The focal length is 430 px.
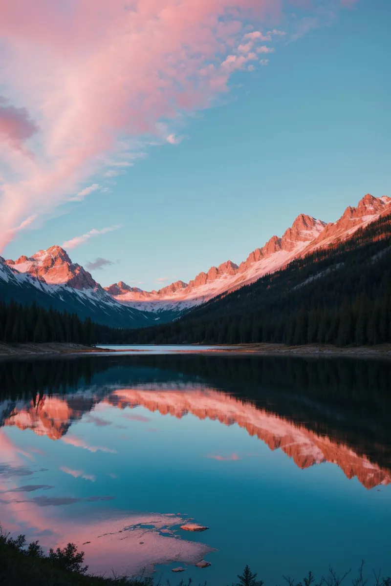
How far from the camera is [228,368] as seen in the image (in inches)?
3054

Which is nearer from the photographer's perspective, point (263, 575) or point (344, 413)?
point (263, 575)

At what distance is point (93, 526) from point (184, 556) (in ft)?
12.2

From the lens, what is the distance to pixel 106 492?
58.7ft

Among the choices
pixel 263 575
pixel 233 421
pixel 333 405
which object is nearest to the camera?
pixel 263 575

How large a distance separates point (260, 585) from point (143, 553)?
439cm

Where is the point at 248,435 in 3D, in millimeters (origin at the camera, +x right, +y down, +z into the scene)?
(3376, 9069, 27656)

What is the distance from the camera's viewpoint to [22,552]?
11.2m

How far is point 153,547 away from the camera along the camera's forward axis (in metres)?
13.2

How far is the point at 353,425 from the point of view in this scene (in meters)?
29.5

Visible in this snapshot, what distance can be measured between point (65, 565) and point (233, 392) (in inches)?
1410

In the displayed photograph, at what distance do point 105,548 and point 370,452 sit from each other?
1543 cm

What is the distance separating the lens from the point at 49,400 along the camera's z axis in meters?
41.1

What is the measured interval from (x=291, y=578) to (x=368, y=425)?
2013 centimetres

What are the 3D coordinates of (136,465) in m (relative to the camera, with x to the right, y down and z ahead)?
(-3.00, 8.69, 21.92)

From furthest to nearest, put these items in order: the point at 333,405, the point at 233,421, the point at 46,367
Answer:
1. the point at 46,367
2. the point at 333,405
3. the point at 233,421

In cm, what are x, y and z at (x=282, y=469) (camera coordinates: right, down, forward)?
(417, 848, 2091)

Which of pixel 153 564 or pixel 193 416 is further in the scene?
pixel 193 416

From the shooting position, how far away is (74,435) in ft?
90.4

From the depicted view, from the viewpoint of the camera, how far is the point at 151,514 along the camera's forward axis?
15711 mm

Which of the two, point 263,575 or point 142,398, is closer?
point 263,575

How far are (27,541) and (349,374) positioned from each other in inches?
2294

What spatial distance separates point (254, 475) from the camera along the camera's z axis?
2005 cm
